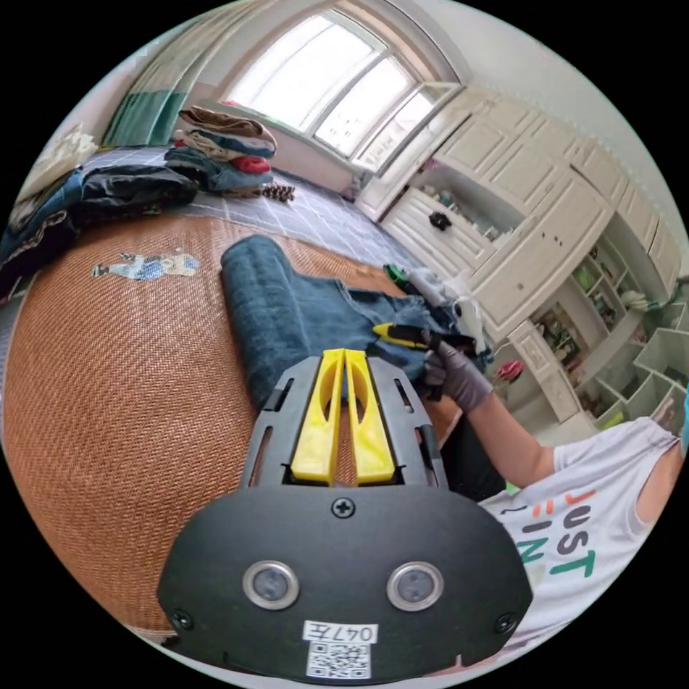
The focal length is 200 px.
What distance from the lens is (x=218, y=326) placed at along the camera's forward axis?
0.329m

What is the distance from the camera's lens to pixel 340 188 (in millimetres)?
2567

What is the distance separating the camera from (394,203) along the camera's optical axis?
2.266 metres

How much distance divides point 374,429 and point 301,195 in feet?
6.746

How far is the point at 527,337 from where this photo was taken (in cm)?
141.9

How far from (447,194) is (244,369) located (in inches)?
126.05

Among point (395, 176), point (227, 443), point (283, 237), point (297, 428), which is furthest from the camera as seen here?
point (395, 176)

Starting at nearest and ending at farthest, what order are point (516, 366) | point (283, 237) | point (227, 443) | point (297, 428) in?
point (297, 428)
point (227, 443)
point (283, 237)
point (516, 366)

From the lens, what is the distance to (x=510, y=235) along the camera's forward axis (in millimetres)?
1534

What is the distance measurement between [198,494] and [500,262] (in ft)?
7.989

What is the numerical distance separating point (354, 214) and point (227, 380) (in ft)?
8.569

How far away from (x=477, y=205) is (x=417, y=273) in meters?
1.993

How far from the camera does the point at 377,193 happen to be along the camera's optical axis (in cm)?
232.1

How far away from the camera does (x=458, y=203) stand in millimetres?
2116

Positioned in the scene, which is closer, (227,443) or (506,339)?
(227,443)

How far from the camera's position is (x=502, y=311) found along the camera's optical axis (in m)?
1.622

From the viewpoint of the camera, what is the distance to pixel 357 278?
34.34 inches

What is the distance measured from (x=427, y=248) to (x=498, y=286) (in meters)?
0.888

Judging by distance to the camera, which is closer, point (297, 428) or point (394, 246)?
point (297, 428)

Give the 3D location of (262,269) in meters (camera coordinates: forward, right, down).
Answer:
(0.368, -0.160, -0.148)

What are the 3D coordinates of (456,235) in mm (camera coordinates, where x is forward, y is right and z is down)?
(1843, 1210, -1184)

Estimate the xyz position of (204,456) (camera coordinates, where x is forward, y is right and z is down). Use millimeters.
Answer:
(191, -171, 134)
